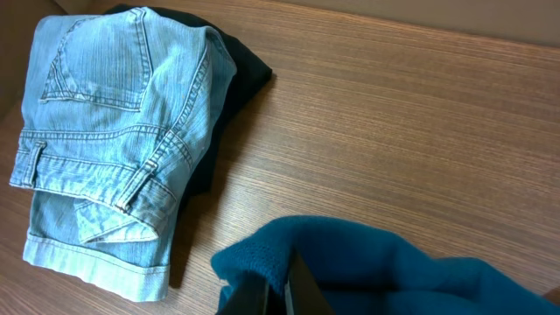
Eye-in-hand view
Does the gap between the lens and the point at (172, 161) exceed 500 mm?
no
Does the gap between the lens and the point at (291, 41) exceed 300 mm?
yes
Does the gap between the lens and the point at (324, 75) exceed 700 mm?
no
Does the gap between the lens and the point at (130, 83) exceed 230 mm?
yes
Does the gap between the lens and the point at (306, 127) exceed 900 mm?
no
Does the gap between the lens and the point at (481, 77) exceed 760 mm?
no
